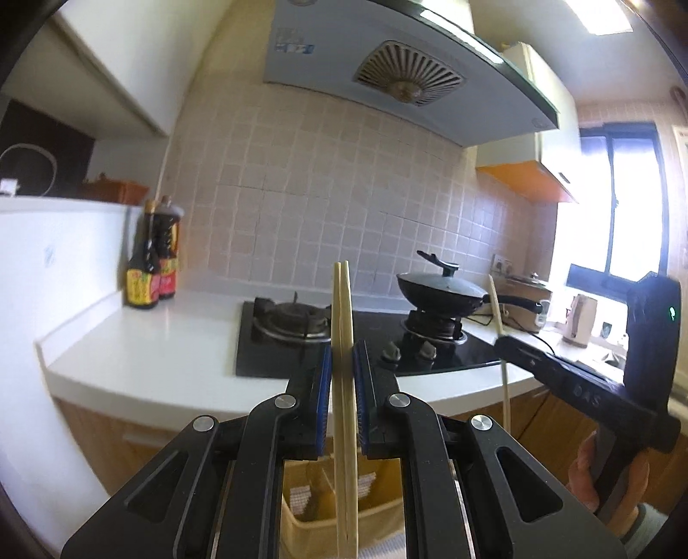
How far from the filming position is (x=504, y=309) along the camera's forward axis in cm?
106.4

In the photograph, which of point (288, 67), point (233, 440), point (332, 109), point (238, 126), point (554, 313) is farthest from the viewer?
point (554, 313)

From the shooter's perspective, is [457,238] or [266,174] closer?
[266,174]

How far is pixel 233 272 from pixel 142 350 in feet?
1.616

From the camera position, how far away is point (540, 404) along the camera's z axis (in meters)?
0.616

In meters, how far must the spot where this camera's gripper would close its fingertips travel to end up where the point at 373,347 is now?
0.485

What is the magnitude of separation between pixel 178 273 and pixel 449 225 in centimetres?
107.3

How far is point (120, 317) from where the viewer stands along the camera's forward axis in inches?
17.40

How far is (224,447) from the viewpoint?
6.2 centimetres

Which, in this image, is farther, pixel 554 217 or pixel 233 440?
pixel 554 217

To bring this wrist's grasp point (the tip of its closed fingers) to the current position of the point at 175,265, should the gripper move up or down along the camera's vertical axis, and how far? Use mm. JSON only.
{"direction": "up", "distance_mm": 92}

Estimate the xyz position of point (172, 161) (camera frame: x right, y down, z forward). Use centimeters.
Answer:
(-57.0, -41.0, 67.3)

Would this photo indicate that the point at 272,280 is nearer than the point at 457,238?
Yes

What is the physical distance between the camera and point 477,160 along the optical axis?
103.4 centimetres

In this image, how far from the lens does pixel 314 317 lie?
634 mm

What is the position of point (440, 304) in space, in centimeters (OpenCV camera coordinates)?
(26.3, 5.2, 68.2)

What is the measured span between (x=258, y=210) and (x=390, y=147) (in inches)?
21.34

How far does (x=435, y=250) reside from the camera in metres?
1.058

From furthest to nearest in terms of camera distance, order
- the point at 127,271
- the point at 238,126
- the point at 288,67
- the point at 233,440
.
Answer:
1. the point at 238,126
2. the point at 288,67
3. the point at 127,271
4. the point at 233,440

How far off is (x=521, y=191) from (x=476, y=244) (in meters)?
0.464

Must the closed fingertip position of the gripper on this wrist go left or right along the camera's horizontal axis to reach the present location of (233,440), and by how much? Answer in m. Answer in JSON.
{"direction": "left", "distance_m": 0.033}

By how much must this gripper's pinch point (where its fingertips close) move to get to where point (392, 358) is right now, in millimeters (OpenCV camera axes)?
(101, 116, 395)

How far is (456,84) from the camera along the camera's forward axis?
0.589m

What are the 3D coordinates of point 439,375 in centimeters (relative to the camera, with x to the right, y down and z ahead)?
(20.0, 18.9, 50.7)

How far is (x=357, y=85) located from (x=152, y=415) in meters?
1.065

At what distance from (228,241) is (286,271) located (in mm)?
223

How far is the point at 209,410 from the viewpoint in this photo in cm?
28.7
